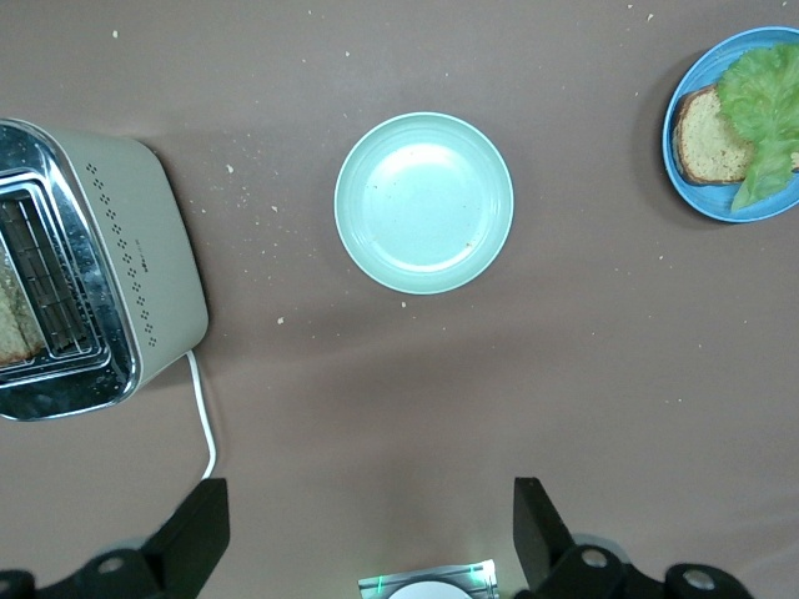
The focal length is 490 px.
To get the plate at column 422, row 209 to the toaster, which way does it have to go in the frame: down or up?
down
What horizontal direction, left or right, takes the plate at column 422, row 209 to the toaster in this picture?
left
